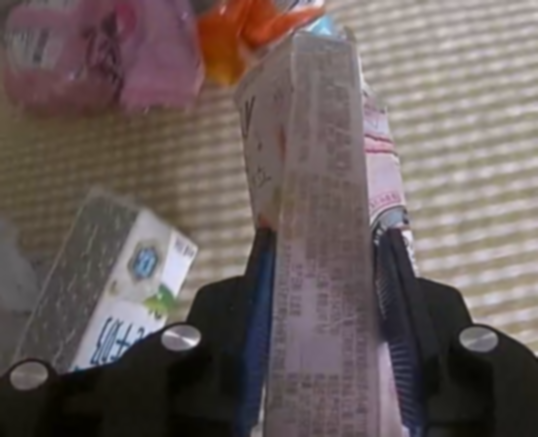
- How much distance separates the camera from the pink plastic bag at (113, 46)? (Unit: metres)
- Approximately 0.276 m.
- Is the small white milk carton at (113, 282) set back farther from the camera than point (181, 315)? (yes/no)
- No
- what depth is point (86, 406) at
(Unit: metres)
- Maybe 0.077 m.
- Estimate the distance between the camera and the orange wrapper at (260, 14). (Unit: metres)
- I'd estimate 0.234 m.
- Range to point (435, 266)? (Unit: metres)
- It's 0.217 m away.
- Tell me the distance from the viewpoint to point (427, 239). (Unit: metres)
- Close to 0.223 m.
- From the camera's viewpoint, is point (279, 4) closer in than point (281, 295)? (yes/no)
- No
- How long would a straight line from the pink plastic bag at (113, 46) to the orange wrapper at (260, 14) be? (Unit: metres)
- 0.099 m or so.
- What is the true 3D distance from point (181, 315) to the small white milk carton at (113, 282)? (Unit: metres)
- Roughly 0.051 m.
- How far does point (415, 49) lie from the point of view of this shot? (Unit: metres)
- The camera is 0.262 m from point (415, 49).
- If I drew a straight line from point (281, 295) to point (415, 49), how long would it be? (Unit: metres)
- Estimated: 0.205 m.
